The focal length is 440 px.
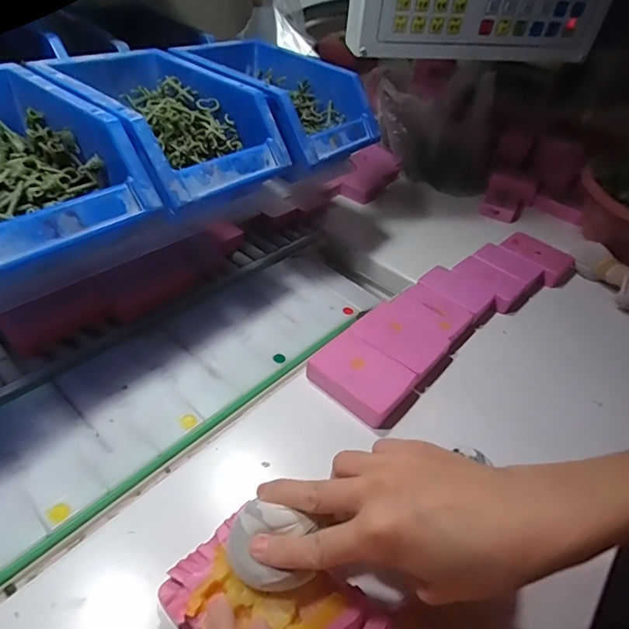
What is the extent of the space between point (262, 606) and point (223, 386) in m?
0.164

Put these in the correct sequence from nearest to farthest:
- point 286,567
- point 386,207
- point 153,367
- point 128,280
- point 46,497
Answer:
point 286,567, point 46,497, point 153,367, point 128,280, point 386,207

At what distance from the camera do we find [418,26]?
1.364ft

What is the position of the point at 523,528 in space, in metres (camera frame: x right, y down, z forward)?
(0.092, 0.094, 0.193)

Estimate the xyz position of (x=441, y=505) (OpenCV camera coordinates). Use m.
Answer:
(0.059, 0.088, 0.203)

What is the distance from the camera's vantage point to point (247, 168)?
1.154ft

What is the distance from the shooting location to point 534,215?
2.139 ft

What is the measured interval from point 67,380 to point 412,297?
32.3cm

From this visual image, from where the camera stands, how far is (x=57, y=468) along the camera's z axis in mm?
296

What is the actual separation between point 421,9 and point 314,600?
1.578 ft

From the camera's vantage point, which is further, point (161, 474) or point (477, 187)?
point (477, 187)

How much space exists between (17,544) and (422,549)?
9.25 inches

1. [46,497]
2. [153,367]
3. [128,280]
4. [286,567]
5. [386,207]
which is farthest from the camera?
[386,207]

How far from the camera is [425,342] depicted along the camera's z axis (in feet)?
1.332

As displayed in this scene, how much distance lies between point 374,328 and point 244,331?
4.80 inches

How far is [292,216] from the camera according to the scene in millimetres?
568

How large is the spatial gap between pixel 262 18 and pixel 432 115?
279 mm

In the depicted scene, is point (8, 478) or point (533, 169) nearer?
point (8, 478)

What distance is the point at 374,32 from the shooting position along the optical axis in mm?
412

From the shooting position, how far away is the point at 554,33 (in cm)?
44.0

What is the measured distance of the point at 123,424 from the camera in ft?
1.061

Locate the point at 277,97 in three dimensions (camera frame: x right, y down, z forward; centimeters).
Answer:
(-3.1, -18.2, 37.0)

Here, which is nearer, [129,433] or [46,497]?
[46,497]
